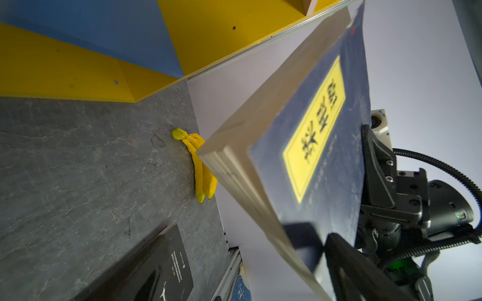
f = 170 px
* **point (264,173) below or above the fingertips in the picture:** above
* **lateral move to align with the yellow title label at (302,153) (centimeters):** 2.6 right
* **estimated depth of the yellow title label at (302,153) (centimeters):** 7.4
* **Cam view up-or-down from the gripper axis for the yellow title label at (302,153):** up
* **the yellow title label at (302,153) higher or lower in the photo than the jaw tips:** higher
